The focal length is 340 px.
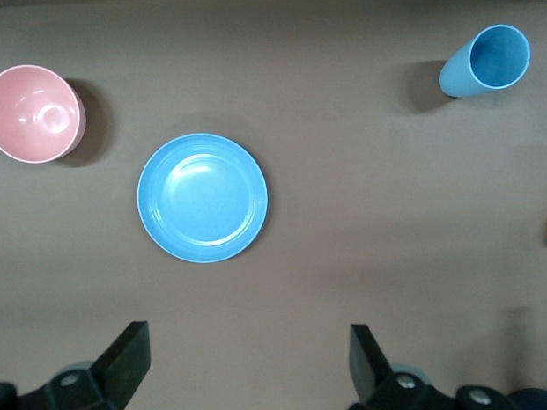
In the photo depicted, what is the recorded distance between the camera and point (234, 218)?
1.783 feet

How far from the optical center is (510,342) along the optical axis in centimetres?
57.4

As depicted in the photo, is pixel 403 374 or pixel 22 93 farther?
pixel 22 93

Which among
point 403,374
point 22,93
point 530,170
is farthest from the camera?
point 530,170

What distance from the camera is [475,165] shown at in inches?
21.41

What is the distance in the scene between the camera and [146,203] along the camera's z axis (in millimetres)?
531

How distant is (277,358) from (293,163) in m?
0.330

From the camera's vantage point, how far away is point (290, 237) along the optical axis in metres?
0.554

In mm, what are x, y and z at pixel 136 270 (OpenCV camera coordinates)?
(-224, 108, 558)

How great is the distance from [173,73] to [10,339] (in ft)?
1.703

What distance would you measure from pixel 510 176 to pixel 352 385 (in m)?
0.437

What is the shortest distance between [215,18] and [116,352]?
52.3cm

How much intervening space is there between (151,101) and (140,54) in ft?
0.236

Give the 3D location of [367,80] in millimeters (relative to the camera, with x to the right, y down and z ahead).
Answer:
(147, -194, 530)

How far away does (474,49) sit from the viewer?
487mm

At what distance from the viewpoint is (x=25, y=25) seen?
519 millimetres

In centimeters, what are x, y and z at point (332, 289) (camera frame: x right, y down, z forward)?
(9.8, 13.9, 56.3)

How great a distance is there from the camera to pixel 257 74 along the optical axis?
1.733 feet

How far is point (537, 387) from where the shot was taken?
1.911 feet

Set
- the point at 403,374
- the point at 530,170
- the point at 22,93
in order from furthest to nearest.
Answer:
1. the point at 530,170
2. the point at 22,93
3. the point at 403,374

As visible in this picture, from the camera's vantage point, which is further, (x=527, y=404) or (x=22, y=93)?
(x=527, y=404)

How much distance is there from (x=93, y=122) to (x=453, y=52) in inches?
22.52

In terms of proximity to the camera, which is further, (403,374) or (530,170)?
(530,170)
